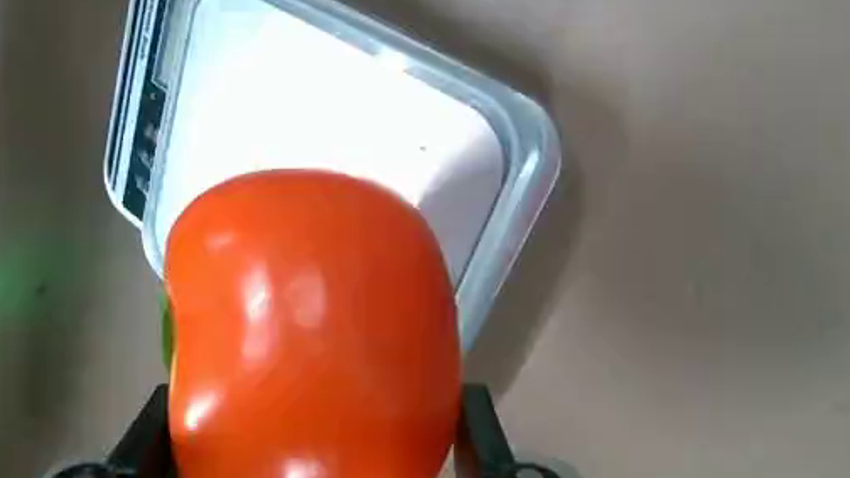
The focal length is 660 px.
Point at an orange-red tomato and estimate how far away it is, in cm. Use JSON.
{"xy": [312, 402], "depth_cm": 12.6}
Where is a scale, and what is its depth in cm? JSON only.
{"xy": [248, 73], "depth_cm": 24.3}
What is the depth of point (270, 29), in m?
0.23
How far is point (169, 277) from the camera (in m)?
0.14
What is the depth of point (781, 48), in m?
0.18
